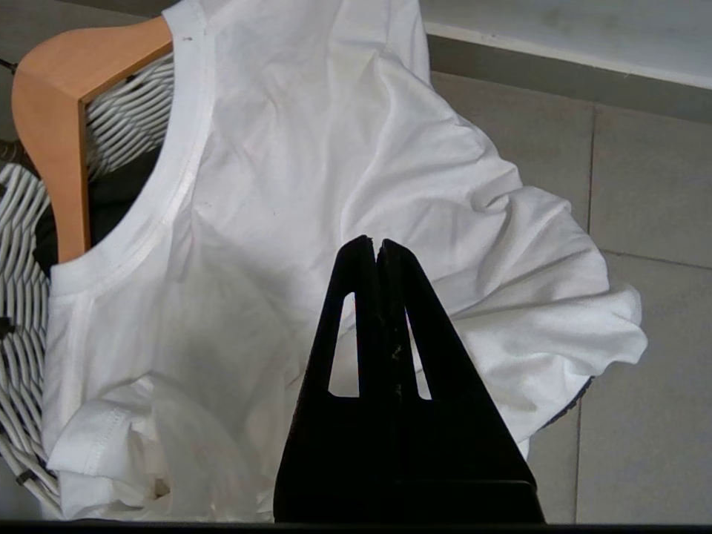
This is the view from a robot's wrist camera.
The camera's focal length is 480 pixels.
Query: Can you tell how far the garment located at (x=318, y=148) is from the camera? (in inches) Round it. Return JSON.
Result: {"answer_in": 14}
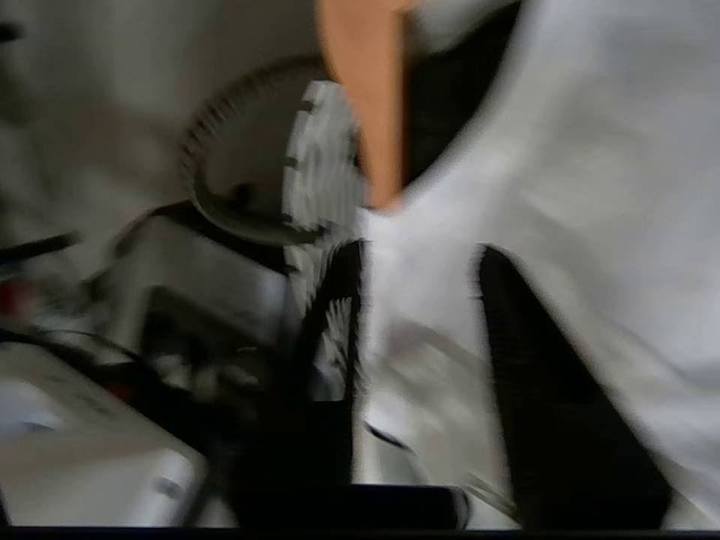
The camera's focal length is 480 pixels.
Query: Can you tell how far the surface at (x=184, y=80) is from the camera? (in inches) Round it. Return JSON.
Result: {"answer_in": 30}
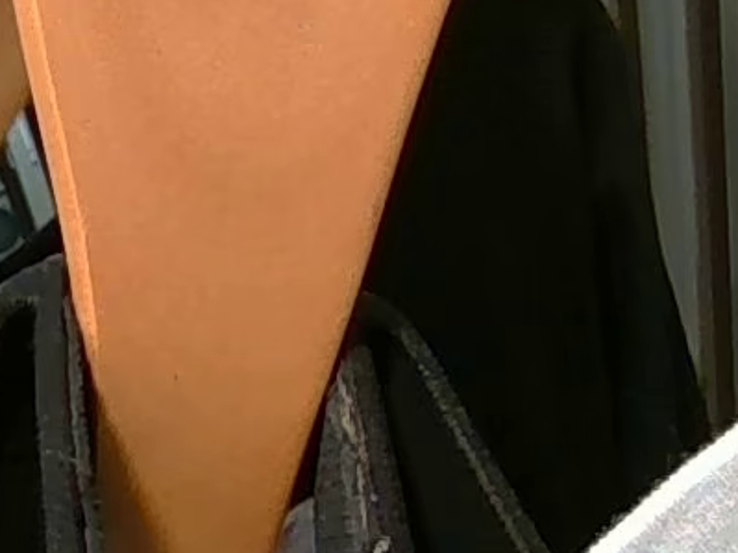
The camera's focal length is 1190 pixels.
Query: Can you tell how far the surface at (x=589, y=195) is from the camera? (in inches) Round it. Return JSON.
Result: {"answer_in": 21}
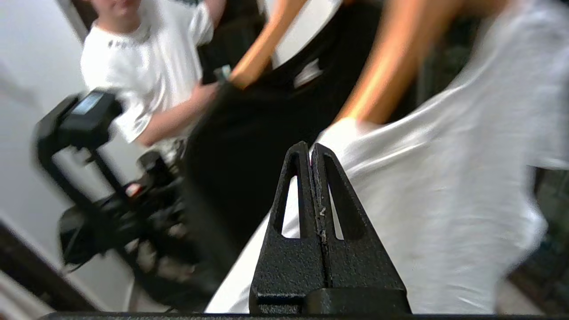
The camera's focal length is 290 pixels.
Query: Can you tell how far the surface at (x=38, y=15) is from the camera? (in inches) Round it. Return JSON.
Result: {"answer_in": 50}
